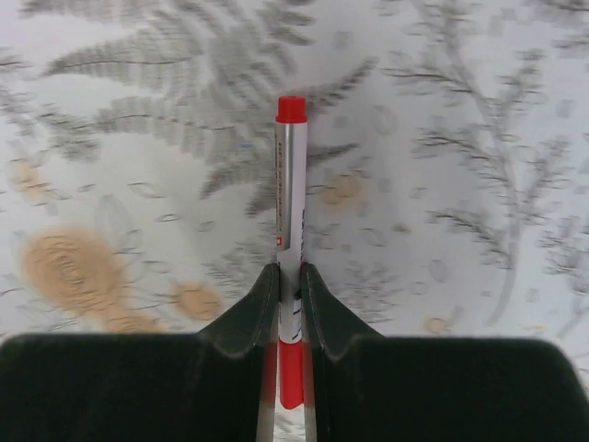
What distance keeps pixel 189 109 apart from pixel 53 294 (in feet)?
0.36

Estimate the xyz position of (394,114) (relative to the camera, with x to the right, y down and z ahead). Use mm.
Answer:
(34, -38, 123)

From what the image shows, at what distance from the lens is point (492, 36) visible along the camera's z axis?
0.11 meters

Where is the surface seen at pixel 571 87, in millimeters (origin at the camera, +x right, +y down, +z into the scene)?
(90, -45, 117)

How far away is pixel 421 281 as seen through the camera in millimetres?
151

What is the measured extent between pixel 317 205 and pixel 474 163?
0.06 m

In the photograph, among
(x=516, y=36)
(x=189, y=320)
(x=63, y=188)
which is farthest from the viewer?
(x=189, y=320)

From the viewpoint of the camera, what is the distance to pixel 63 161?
136mm

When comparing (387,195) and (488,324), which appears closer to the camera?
(387,195)

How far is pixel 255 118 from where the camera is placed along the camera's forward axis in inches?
4.95

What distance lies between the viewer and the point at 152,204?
0.465 ft

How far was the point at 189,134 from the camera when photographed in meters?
0.13

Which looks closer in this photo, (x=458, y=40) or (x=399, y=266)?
(x=458, y=40)

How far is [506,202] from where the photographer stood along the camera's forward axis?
0.14 m

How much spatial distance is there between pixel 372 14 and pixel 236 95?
0.05 m

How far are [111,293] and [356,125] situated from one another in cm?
12.8

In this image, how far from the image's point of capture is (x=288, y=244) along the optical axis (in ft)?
0.44

